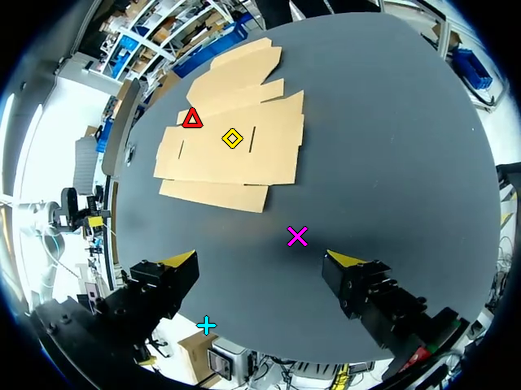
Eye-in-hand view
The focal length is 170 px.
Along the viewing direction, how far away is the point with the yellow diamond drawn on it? 273 millimetres
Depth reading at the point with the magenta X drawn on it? 201 millimetres
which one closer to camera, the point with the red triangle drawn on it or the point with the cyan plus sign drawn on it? the point with the cyan plus sign drawn on it
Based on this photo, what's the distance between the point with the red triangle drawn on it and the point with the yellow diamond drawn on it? 160 millimetres
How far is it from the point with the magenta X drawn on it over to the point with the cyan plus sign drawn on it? 256 millimetres
